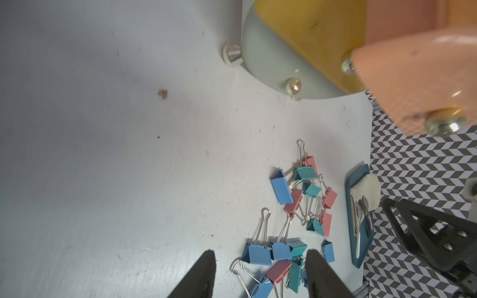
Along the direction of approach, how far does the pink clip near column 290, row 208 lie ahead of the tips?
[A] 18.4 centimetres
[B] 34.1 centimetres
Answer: [A] 18.4 centimetres
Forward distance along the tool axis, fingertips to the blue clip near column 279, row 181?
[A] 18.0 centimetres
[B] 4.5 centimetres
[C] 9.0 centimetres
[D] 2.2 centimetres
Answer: [A] 18.0 centimetres
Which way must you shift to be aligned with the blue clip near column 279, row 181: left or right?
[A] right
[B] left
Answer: [A] right
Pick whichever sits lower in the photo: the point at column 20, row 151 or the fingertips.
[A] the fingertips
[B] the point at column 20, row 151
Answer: [A] the fingertips
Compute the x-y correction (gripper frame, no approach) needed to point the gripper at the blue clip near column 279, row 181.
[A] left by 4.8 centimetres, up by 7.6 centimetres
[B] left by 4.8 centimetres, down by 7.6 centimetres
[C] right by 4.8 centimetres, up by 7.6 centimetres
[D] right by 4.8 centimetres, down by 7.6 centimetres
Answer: [D] right by 4.8 centimetres, down by 7.6 centimetres
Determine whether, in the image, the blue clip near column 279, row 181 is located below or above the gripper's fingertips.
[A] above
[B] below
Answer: [A] above
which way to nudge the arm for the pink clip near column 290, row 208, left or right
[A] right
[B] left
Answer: [A] right
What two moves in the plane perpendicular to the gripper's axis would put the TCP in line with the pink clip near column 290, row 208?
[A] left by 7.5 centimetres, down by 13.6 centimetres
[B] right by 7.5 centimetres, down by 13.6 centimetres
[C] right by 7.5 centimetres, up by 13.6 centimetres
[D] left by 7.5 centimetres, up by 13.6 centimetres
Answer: [B] right by 7.5 centimetres, down by 13.6 centimetres
